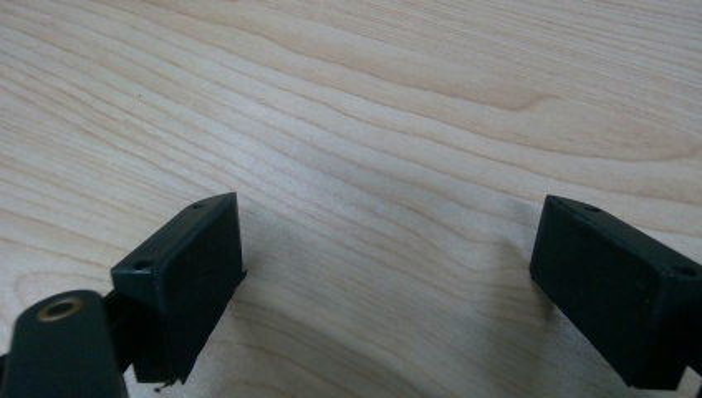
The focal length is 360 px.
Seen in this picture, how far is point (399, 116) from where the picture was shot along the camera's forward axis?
0.413 feet

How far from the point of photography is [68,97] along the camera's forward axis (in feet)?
0.431

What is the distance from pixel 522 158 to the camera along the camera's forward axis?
0.118 m

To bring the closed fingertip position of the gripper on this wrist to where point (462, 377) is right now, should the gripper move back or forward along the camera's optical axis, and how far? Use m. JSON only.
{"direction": "back", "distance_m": 0.024}

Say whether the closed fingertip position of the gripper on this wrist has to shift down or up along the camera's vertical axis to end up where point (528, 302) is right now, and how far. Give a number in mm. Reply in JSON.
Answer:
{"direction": "down", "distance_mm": 21}

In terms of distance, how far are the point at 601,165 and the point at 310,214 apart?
9.5 centimetres

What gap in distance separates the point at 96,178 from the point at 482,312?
0.124 m

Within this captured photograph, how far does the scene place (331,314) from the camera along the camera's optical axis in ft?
0.313

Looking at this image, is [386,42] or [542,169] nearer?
[542,169]

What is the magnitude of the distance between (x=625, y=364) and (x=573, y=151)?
75mm

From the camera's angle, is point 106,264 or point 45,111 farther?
point 45,111

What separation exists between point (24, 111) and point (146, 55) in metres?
0.046

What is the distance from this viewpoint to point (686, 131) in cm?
12.2

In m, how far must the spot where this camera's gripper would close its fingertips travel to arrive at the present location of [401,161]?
0.021

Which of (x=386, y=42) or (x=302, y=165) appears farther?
(x=386, y=42)

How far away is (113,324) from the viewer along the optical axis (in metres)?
0.056

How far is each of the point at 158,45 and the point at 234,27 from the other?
0.031 metres

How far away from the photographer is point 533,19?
150mm

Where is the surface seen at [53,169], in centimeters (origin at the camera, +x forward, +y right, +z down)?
(11.6, -9.7, -0.9)

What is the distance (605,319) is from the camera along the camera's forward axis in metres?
0.068

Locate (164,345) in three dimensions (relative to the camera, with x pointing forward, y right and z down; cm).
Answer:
(6.1, -3.1, 2.5)

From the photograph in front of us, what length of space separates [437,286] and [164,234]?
0.069 metres

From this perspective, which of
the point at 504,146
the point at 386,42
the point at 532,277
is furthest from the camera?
the point at 386,42

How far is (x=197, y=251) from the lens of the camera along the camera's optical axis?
0.228 feet

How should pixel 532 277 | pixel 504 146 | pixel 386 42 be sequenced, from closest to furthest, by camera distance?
pixel 532 277
pixel 504 146
pixel 386 42

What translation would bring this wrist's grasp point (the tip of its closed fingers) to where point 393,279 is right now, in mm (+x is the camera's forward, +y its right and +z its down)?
(-13, 3, 16)

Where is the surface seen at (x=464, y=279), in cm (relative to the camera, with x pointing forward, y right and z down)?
(9.9, 3.2, 2.2)
